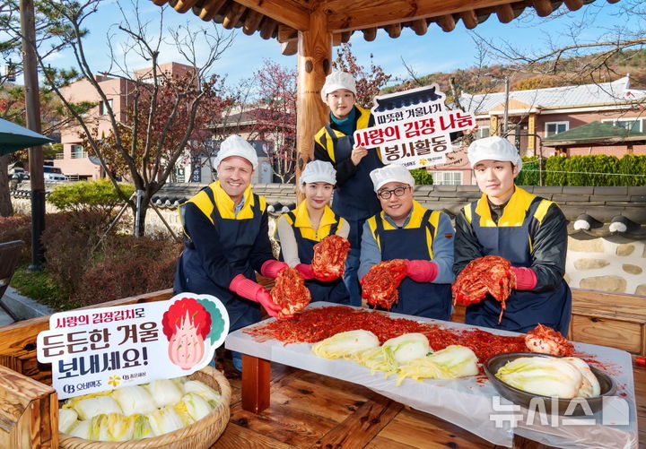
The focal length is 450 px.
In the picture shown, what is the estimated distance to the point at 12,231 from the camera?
12242mm

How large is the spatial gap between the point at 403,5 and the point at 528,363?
389cm

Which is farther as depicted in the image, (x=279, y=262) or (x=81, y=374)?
(x=279, y=262)

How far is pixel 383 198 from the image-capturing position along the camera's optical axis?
3.52 meters

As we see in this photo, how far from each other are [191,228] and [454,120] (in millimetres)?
2220

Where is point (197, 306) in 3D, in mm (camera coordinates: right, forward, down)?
(-735, 2650, 479)

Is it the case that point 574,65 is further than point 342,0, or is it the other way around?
point 574,65

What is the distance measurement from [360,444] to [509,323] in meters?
1.36

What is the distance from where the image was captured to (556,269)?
9.16ft

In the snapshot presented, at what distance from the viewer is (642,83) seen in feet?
36.4

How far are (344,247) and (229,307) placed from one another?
1014 mm

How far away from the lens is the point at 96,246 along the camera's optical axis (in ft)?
29.5

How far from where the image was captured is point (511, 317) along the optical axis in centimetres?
308

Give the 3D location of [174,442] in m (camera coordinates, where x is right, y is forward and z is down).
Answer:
(-0.63, 1.91, 0.92)

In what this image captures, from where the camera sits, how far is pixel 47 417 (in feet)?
5.69

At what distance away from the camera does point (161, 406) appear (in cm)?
241

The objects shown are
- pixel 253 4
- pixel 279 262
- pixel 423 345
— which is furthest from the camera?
pixel 253 4

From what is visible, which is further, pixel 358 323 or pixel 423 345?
pixel 358 323

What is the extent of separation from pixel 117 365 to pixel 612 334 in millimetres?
3764

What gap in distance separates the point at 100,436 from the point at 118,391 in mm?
373

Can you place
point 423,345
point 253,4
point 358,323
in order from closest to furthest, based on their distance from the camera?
point 423,345 < point 358,323 < point 253,4

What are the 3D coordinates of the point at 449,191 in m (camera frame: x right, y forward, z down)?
(2.20, 7.84, -0.58)

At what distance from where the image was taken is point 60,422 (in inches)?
84.7
